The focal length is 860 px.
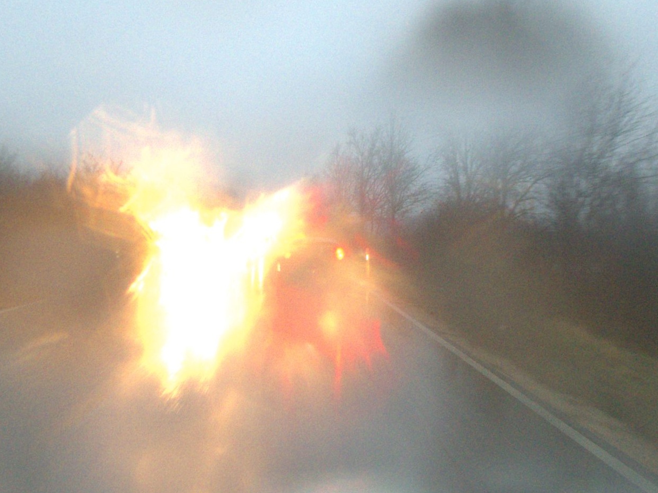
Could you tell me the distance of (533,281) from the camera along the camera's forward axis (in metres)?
22.2

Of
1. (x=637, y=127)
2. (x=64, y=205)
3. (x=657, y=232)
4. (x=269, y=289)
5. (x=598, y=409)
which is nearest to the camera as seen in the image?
(x=598, y=409)

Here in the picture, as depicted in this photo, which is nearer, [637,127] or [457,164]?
[637,127]

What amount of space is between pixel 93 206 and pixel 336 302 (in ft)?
95.7

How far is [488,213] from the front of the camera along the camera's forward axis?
26.9m

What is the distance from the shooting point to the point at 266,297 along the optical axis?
1815 cm

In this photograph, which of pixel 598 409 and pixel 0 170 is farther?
pixel 0 170

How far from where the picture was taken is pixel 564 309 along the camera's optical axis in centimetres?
1935

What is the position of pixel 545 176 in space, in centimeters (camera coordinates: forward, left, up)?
(2012, -506, 156)

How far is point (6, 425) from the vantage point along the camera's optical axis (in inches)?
267

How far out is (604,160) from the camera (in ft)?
66.0

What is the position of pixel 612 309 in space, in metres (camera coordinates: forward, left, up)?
(15.68, -5.13, -1.08)

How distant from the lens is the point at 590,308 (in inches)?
648

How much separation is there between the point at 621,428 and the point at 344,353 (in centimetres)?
1098

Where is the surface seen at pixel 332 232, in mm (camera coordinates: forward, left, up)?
(17932, -85, 291)

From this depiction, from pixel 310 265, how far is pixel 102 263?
15094 millimetres

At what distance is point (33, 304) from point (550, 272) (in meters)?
11.4

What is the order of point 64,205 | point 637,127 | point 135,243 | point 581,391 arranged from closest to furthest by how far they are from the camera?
point 581,391
point 637,127
point 135,243
point 64,205

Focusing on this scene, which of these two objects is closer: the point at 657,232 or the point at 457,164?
the point at 657,232

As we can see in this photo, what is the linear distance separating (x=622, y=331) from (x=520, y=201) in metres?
12.7

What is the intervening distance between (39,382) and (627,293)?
10.1 metres

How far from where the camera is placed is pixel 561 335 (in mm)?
14261

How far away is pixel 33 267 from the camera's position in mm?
29365
